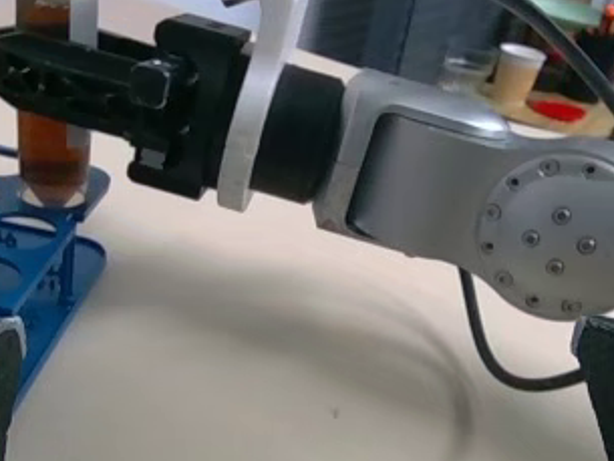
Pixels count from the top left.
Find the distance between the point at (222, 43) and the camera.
Maybe 10.6 in.
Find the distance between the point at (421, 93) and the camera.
Maybe 10.8 in.
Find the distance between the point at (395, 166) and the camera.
Maybe 10.6 in.
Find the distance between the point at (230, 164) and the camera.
Maybe 10.8 in.
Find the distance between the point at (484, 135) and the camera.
Maybe 10.3 in.
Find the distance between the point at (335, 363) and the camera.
Maybe 12.6 in.
